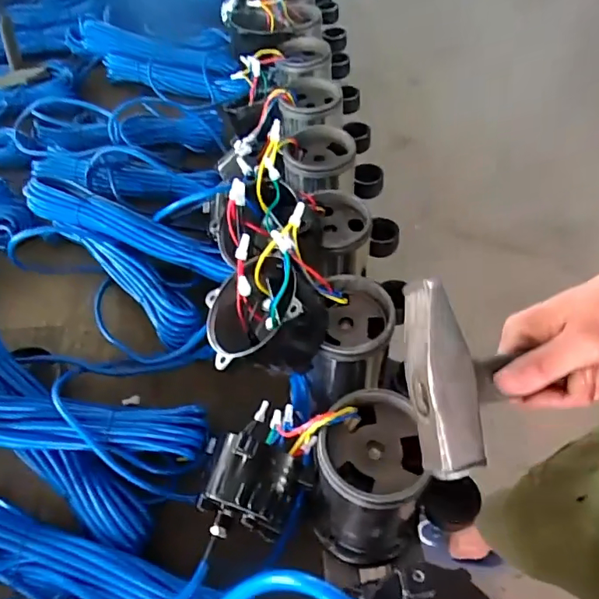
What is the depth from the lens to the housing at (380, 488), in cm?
43.3
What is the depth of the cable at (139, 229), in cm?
69.6
